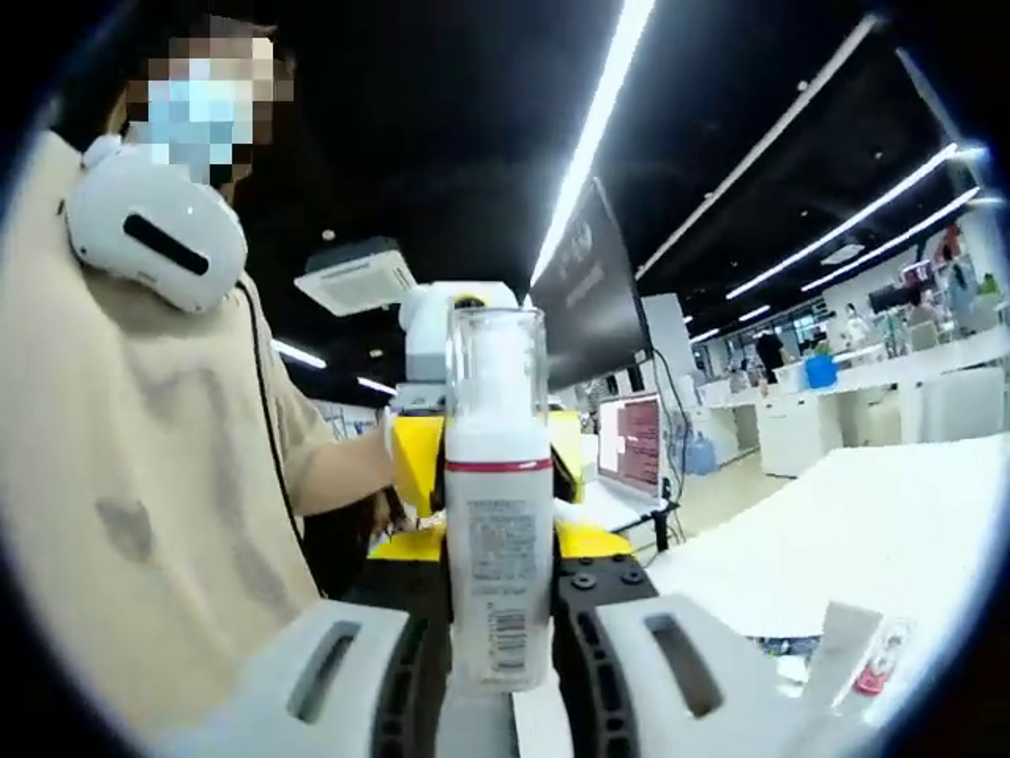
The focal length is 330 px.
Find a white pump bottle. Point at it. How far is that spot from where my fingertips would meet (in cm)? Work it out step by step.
Where the fingertips would meet: at (529, 513), depth ≈ 12.8 cm
White pump bottle: at (497, 555), depth ≈ 8.0 cm
Ahead = object depth - fingertip depth = 8.0 - 12.8 = -4.8 cm
Right of the fingertips ≈ -1.2 cm
Down from the fingertips ≈ -0.8 cm
Straight-line distance = √(ahead² + right² + down²) = √((-4.8)² + (-1.2)² + (-0.8)²) = 5.0 cm
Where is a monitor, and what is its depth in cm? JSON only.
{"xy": [632, 444], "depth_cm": 73.0}
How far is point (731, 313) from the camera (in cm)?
461.9
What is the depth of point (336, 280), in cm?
243.2
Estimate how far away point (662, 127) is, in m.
1.64
